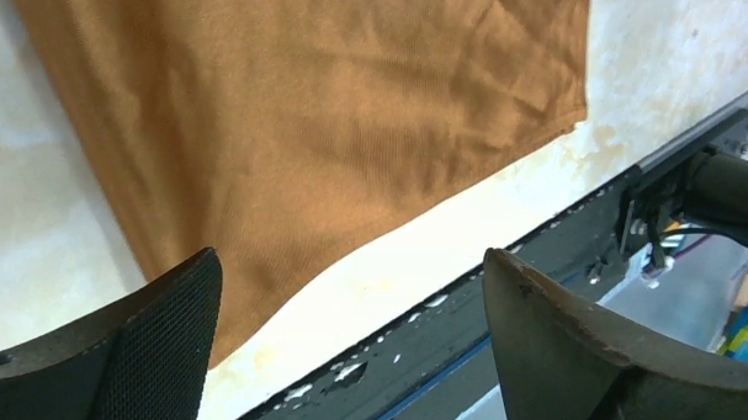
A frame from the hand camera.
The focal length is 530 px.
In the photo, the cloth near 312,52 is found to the left of the gripper.
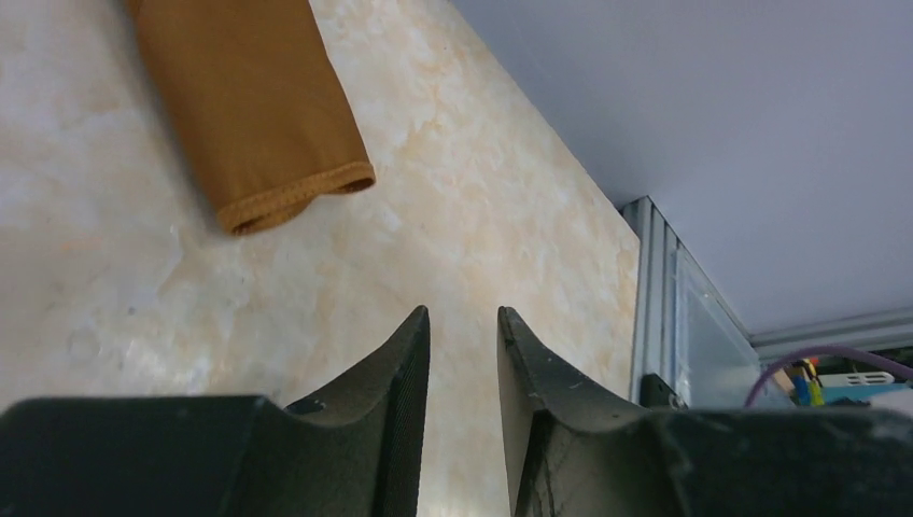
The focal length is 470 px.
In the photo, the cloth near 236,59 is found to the left of the gripper.
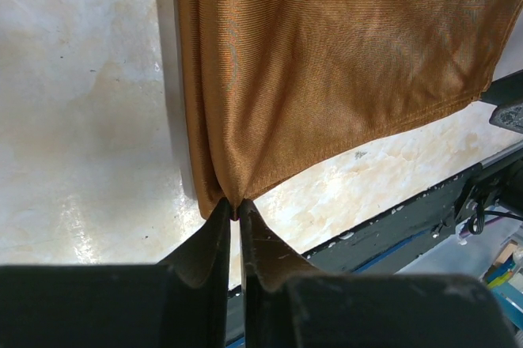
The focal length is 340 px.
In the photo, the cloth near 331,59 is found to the right of the gripper.
